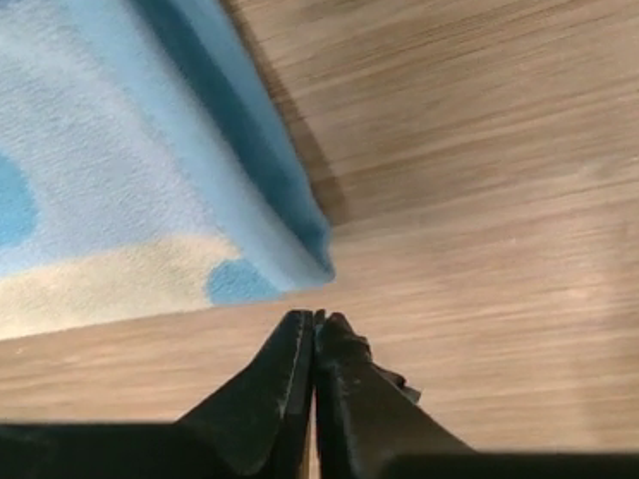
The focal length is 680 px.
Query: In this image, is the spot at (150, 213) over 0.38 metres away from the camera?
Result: No.
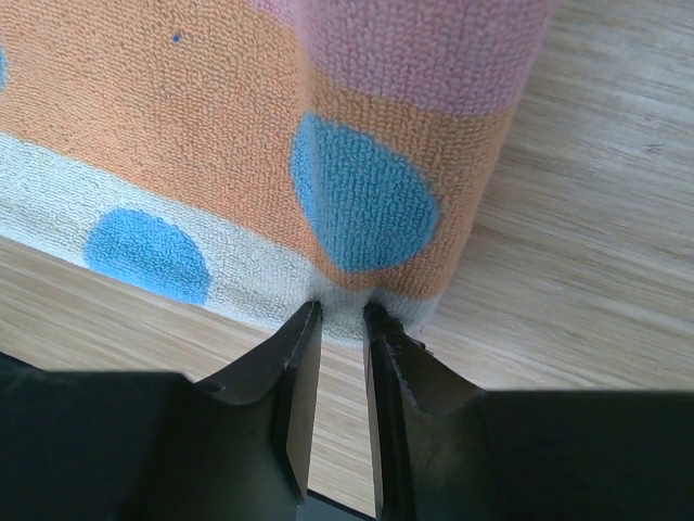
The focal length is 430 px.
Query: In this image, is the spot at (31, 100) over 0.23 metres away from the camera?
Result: No.
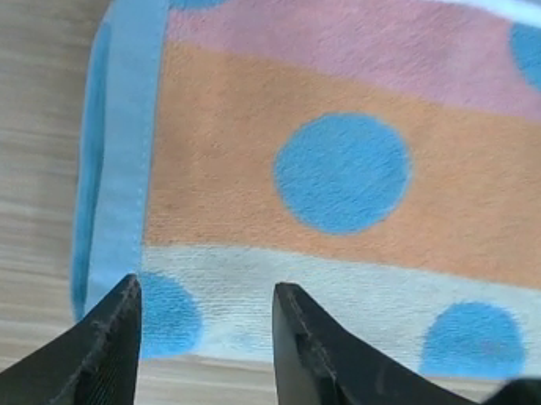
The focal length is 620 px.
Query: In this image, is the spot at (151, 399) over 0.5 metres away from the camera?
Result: No.
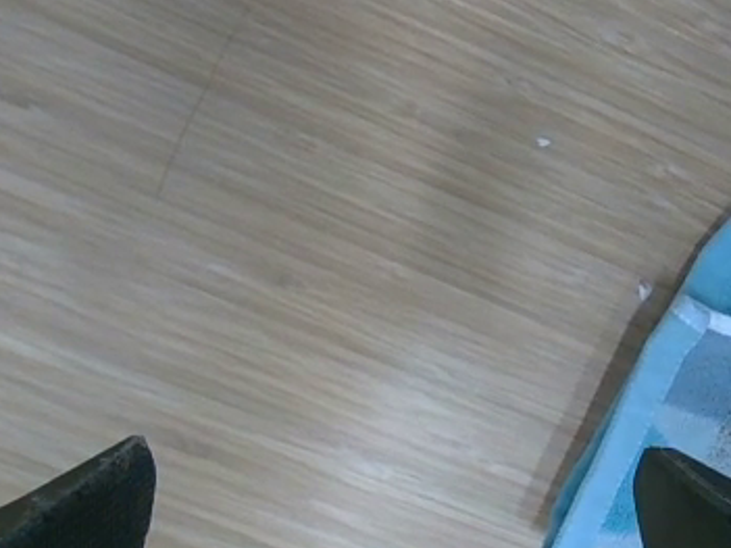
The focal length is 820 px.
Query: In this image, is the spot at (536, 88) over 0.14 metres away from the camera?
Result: Yes.
